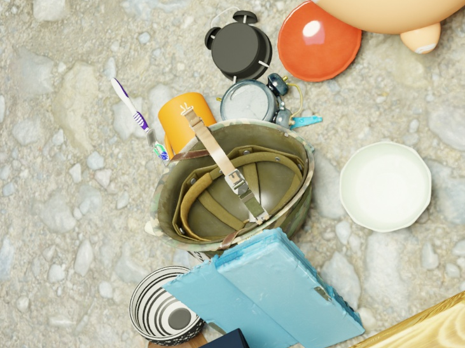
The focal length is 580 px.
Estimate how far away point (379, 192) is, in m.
0.734
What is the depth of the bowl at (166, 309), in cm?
87.4
